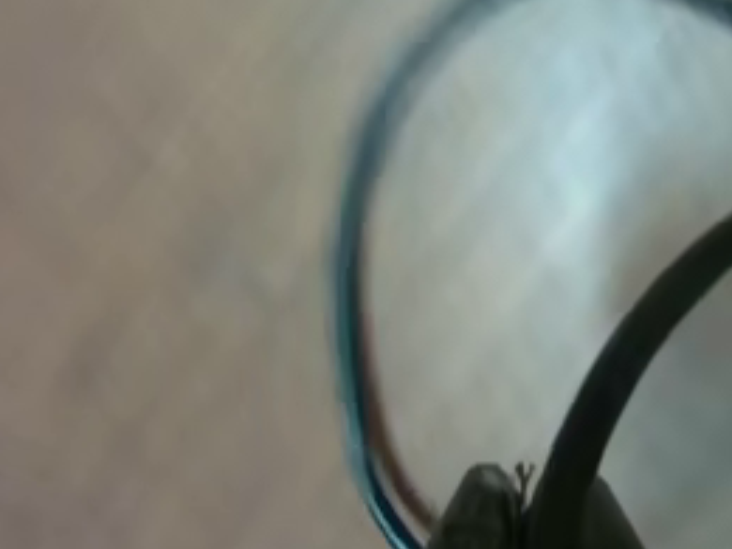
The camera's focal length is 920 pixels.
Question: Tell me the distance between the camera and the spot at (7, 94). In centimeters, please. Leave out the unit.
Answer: 21.3

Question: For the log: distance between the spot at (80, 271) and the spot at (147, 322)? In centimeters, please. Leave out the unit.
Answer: 1.9

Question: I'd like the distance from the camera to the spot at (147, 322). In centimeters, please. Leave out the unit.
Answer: 21.3

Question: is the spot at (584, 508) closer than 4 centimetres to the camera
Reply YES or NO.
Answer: NO.

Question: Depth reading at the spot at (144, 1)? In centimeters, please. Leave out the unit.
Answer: 19.3

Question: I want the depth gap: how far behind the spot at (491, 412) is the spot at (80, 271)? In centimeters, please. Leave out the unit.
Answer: 3.4

